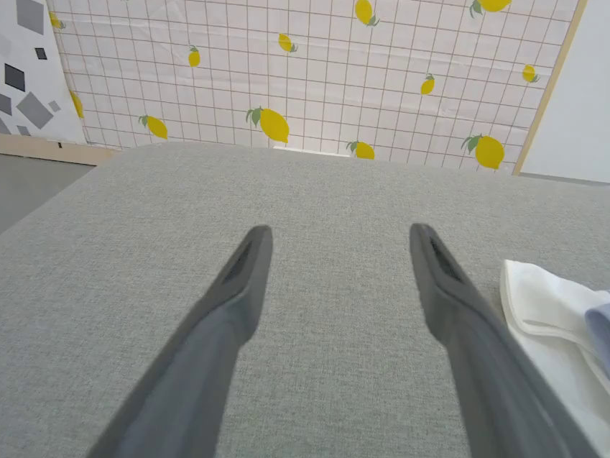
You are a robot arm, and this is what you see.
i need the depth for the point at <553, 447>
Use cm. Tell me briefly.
Approximately 4.9 centimeters.

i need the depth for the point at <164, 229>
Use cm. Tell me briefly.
Approximately 31.3 centimeters.

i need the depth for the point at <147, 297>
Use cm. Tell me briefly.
Approximately 25.3 centimeters.

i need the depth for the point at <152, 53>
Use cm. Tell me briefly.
Approximately 90.2 centimeters.

